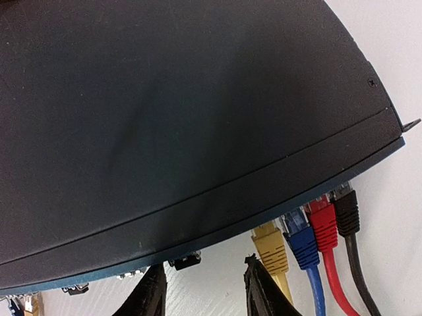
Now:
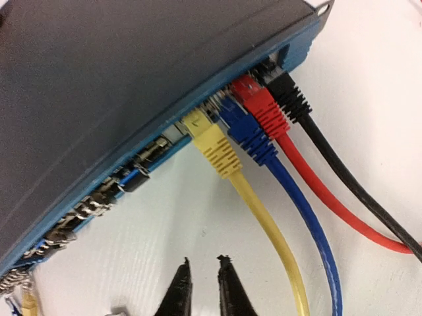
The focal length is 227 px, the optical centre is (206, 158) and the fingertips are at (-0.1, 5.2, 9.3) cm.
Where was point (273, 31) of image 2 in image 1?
[363, 156]
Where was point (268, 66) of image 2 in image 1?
[344, 185]
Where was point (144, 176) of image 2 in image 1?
[196, 260]
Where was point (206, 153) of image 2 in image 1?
[263, 255]
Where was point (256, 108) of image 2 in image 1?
[319, 224]
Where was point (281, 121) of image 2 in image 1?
[334, 239]
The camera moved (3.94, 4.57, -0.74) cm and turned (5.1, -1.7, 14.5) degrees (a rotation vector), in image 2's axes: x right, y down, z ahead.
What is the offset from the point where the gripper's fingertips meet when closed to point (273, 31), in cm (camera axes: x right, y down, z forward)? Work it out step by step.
Same point in image 1: (363, 156)
Lens distortion: too large to triangulate
Estimated depth ≈ 8.9 cm
Right of the camera ≈ 3.0 cm
Down from the camera ≈ -5.7 cm
From the fingertips = (right, down, depth) - fingertips = (3.0, -5.7, 8.9) - (-0.1, 5.2, 9.3) = (3.1, -10.9, -0.4) cm
If I closed now, would that point be between the fingertips? no
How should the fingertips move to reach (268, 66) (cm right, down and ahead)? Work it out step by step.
Same point in image 1: (344, 185)
Lens distortion: large, but it mostly cancels out here
Without the rotation = (344, 185) rotated by (-5.1, 1.7, -14.5) degrees = (359, 169)
Parallax in y = 169 - 66 = 103 px
Pixels from centre = 169 - 158 = 11 px
Depth = (focal length × move down - pixels from centre × move ahead) / parallax = (227 × 4.57 - 11 × (-0.74)) / 103 = (1037.39 - (-8.14)) / 103 = 1045.53 / 103 = 10.2 cm
Right of the camera ≈ 3.1 cm
Down from the camera ≈ -4.5 cm
From the fingertips = (right, down, depth) - fingertips = (3.1, -4.5, 10.2) - (-0.1, 5.2, 9.3) = (3.2, -9.7, 0.9) cm
If I closed now, would that point be between the fingertips? no
